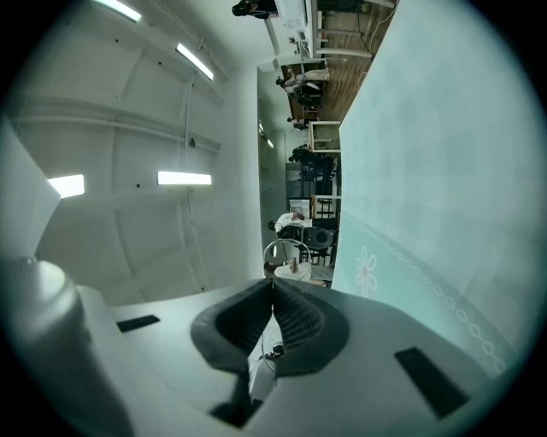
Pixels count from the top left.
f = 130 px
Relative to the camera, point (238, 130) sits at a depth of 324cm.
The z-distance from the camera to point (249, 192) is 361cm.
The depth of point (283, 182) exceeds that of point (179, 126) by 392cm.
distance from point (283, 182) to point (238, 130) is roughly 323cm
In this image, the depth of point (196, 264) is roughly 316cm.
A straight line from point (167, 262) to point (204, 148) would be 297cm long.
